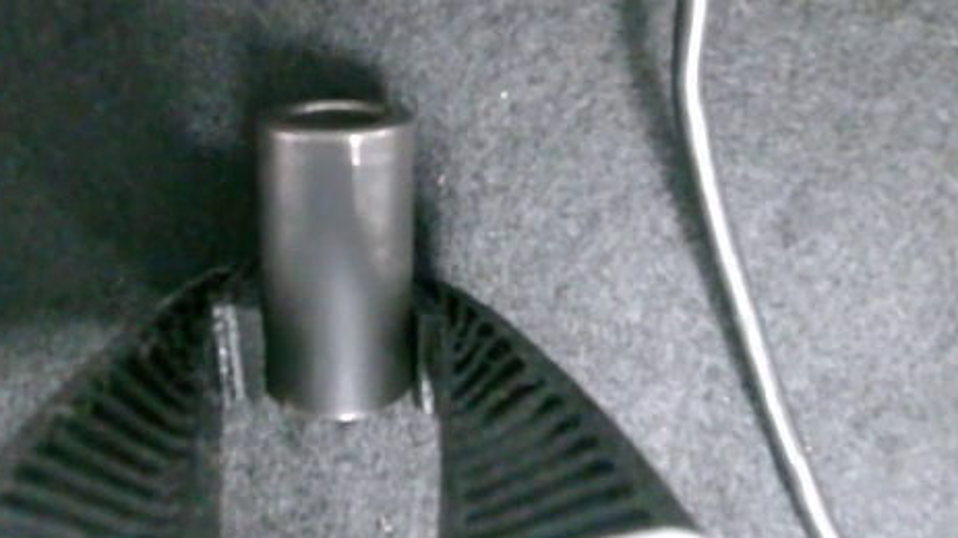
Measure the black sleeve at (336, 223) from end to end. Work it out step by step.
Actual size ≈ 3.8 cm
Endpoints: (336, 100), (336, 419)
Size in pixels = 419 − 100 = 319 px
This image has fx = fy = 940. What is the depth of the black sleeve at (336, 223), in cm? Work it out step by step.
Distance from the camera = focal length × actual size / size in pixels = 940 × 3.8 / 319 = 11.2 cm
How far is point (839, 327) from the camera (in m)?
0.130
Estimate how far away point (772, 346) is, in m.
0.130
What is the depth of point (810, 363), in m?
0.131
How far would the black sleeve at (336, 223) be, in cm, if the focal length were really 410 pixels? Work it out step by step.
Distance from the camera = focal length × actual size / size in pixels = 410 × 3.8 / 319 = 4.9 cm
